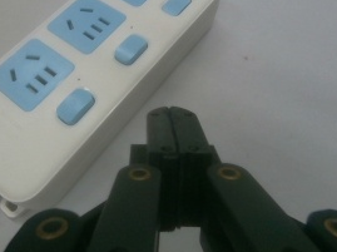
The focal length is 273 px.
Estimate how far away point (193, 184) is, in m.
0.080
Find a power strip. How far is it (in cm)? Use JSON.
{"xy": [80, 67], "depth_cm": 14.1}
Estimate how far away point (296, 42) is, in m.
0.179
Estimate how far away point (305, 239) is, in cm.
5.1
